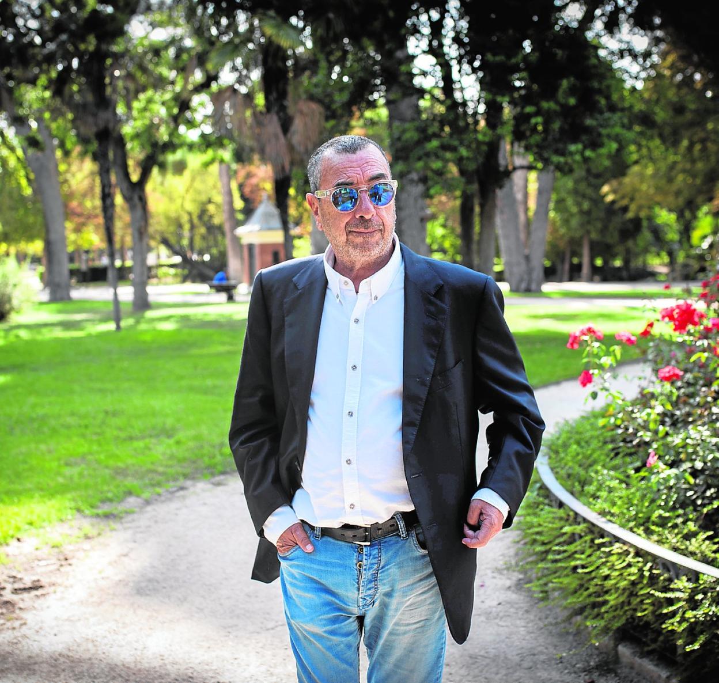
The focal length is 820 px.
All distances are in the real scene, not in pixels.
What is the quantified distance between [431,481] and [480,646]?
2.32m

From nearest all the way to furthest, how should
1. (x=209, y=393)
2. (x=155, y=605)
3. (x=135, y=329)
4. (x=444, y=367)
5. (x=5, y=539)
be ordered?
1. (x=444, y=367)
2. (x=155, y=605)
3. (x=5, y=539)
4. (x=209, y=393)
5. (x=135, y=329)

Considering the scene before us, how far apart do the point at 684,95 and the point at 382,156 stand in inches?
1008

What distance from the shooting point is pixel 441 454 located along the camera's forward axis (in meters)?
2.38

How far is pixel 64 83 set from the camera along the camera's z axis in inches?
877

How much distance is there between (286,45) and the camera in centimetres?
1670

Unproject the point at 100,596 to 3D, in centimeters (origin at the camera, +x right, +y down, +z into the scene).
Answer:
(-160, 158, 503)

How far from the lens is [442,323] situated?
2422mm

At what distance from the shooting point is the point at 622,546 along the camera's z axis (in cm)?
412

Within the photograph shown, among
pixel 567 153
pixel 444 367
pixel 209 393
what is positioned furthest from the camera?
pixel 567 153

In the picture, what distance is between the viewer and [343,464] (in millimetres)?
2381

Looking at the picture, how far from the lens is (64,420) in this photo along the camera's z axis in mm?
10375

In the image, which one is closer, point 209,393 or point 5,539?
point 5,539

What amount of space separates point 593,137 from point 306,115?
6.38 meters

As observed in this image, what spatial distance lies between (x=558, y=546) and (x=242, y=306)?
27581 mm

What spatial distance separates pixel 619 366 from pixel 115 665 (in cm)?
1094

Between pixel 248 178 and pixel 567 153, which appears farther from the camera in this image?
pixel 248 178

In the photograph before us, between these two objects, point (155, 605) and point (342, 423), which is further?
point (155, 605)

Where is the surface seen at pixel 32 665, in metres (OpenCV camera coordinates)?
(-1.65, 1.64, 4.12)

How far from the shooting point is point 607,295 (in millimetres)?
34750

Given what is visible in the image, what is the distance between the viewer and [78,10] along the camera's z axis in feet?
73.9

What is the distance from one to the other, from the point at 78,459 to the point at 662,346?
578cm

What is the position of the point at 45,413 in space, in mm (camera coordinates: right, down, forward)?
(-4183, 962, 10859)
